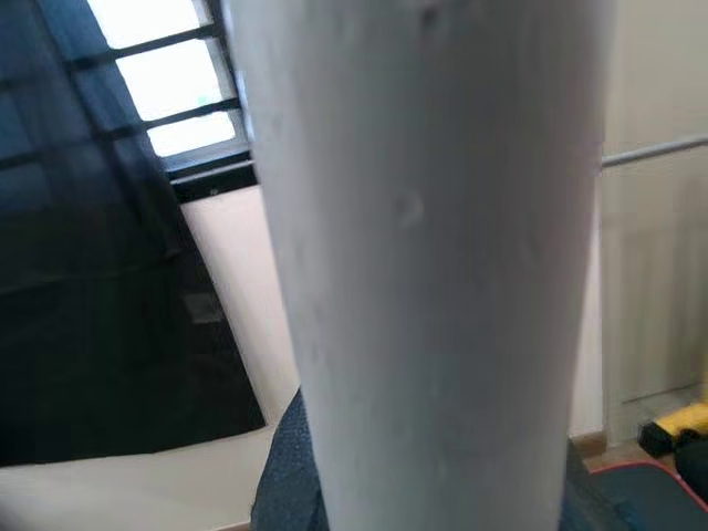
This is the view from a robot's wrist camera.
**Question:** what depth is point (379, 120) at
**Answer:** 0.040 m

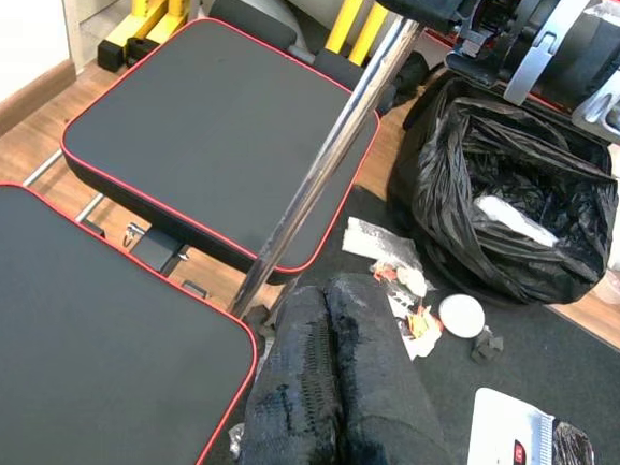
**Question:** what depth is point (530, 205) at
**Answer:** 1.175 m

